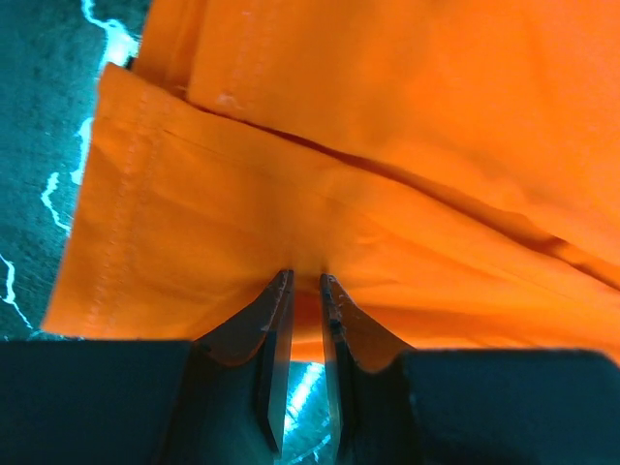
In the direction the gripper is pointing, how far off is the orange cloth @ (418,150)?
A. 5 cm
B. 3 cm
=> B
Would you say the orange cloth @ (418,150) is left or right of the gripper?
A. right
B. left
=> A
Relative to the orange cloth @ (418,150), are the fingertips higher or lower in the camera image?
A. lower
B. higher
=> A
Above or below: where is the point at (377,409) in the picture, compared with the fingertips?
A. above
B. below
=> B
